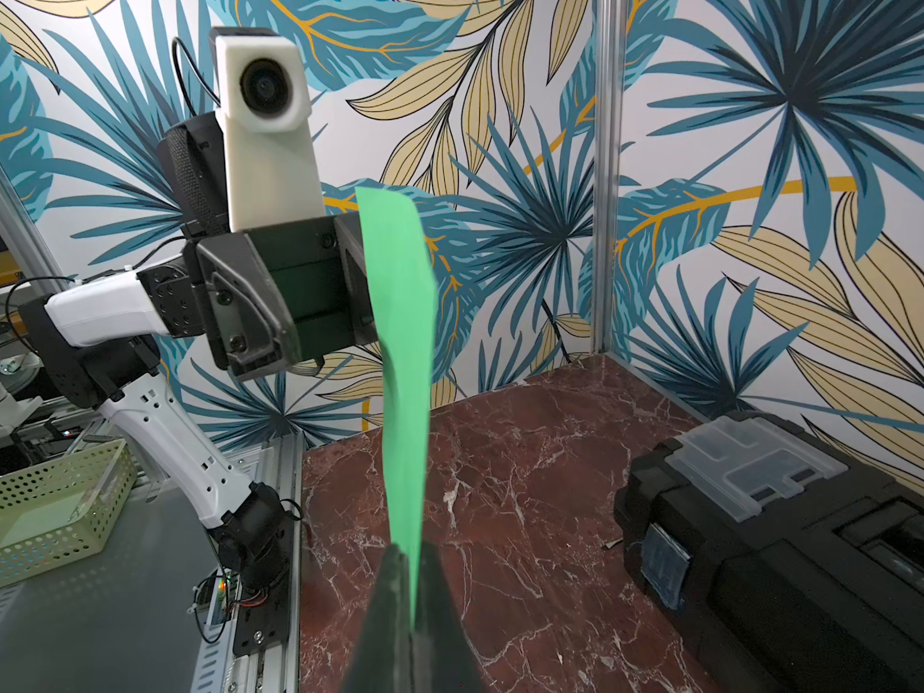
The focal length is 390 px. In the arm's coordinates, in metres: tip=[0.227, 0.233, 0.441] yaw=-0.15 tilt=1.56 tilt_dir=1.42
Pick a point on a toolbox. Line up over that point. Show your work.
Toolbox: at (806, 571)
Where the gripper would land: (416, 562)
Error right in the image ≈ 0.272 m
Error up in the image ≈ 0.133 m, ignoring height (the point only appears below the landing spot because of the viewpoint)
Image right, in the arm's axes = (cos(yaw), sin(yaw)) = (cos(-0.15), sin(-0.15)) = (0.989, -0.149)
Image up, in the arm's axes = (-sin(yaw), cos(yaw)) = (0.149, 0.989)
Move = error right * image right + error up * image up = 0.272 * (0.989, -0.149) + 0.133 * (0.149, 0.989) = (0.289, 0.091) m
Target = tip + move = (0.227, 0.233) + (0.289, 0.091) = (0.516, 0.324) m
Distance to move = sqrt(0.289^2 + 0.091^2) = 0.303 m
Already lined up (within 0.02 m)? 0.303 >= 0.02, so no
